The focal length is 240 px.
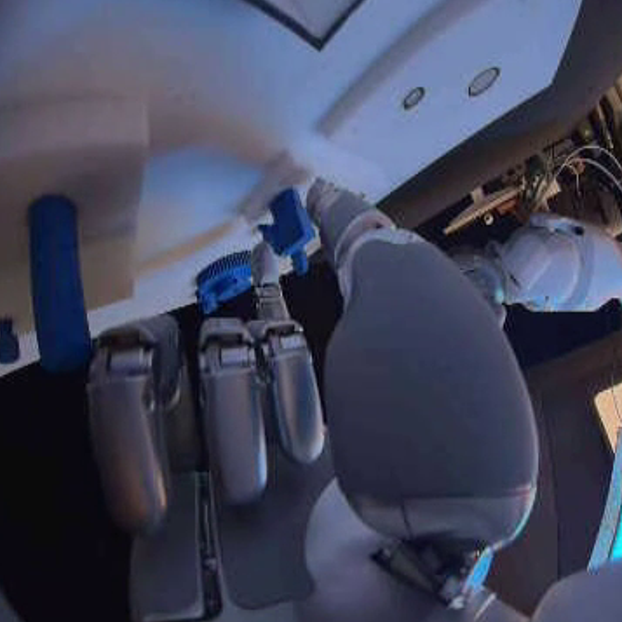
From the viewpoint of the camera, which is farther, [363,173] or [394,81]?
[363,173]

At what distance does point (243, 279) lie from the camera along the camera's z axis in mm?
212

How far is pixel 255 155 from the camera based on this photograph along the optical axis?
0.10 meters

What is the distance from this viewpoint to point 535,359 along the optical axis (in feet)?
6.11

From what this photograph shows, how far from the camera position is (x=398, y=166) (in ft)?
0.54

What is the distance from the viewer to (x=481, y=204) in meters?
1.16

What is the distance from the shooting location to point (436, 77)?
7.6 centimetres

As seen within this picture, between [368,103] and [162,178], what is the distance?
3.53 inches

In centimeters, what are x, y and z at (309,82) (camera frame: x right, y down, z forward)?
(-0.2, -6.8, 7.2)

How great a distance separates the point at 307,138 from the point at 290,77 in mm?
36

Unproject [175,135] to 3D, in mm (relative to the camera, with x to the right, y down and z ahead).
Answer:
(-48, -48, 65)

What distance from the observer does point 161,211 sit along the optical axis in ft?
0.32

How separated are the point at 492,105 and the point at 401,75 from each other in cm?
11.0

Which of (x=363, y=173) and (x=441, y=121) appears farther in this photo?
(x=363, y=173)

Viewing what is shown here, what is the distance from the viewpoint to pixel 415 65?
68mm

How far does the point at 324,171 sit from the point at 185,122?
9.0cm

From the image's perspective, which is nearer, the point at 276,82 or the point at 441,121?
the point at 276,82

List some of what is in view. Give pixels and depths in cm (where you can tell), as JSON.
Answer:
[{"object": "ribbed blue gear", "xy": [223, 281], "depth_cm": 20.5}, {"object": "long blue peg", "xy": [56, 277]}]
